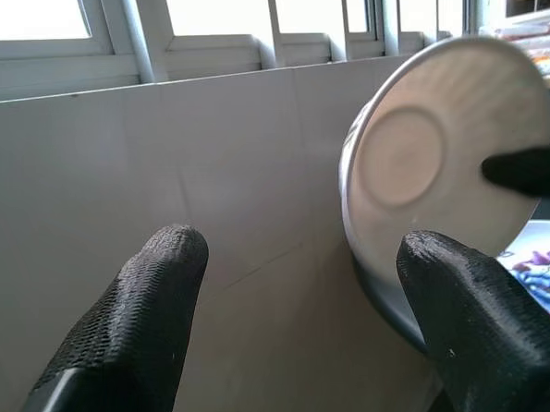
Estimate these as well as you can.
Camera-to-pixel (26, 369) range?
I'd estimate 30.5 cm.
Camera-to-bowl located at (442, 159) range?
I'd estimate 27.5 cm.
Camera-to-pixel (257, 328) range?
I'd estimate 49.5 cm.
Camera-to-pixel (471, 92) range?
I'd estimate 25.7 cm.
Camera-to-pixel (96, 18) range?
I'd estimate 38.9 cm.
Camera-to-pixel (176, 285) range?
I'd estimate 7.8 cm.
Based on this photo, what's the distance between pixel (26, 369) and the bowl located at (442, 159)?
~36.6 cm
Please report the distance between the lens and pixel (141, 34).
Estimated at 39.6 cm.
